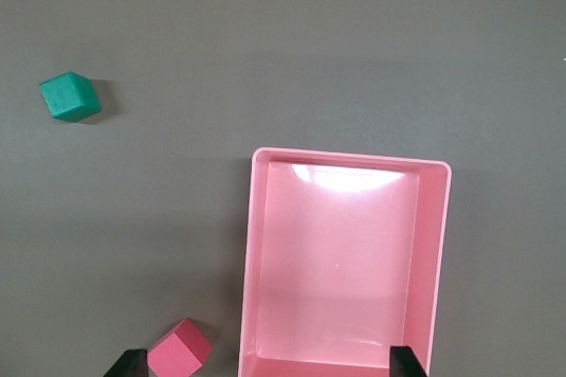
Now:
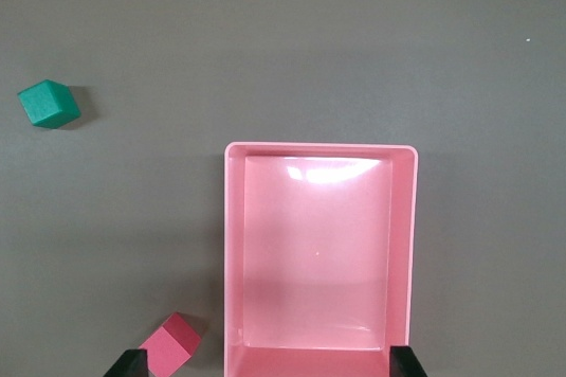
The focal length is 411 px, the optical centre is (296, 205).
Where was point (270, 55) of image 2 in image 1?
[300, 60]
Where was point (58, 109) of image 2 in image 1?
[80, 102]
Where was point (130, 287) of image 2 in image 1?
[142, 289]
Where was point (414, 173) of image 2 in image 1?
[446, 189]
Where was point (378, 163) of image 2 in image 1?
[403, 176]
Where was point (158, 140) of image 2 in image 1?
[180, 140]
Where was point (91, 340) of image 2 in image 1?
[98, 342]
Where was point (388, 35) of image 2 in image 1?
[423, 46]
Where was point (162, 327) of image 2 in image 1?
[173, 333]
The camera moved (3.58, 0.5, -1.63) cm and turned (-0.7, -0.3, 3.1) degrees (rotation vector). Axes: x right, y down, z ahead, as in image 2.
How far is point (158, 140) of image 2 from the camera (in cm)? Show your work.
In image 1: (180, 140)
Lens distortion: small
Without the rotation = (180, 140) rotated by (0.7, 0.3, -3.1) degrees = (179, 141)
Shift in x = 179 − 158 = 21 px
Pixels from centre = 179 − 296 = -117 px
Depth = (focal length × move right − pixels from centre × move ahead) ÷ shift = (411 × 3.58 − (-117) × (-1.63)) ÷ 21 = (1471.38 − 190.71) ÷ 21 = 1280.67 ÷ 21 = 61.0 cm
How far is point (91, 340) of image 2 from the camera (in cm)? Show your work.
In image 1: (98, 342)
Lens distortion: small
Without the rotation = (98, 342) rotated by (0.7, 0.3, -3.1) degrees = (109, 346)
Shift in x = 109 − 91 = 18 px
Pixels from centre = 109 − 296 = -187 px
Depth = (focal length × move right − pixels from centre × move ahead) ÷ shift = (411 × 3.58 − (-187) × (-1.63)) ÷ 18 = (1471.38 − 304.81) ÷ 18 = 1166.57 ÷ 18 = 64.8 cm
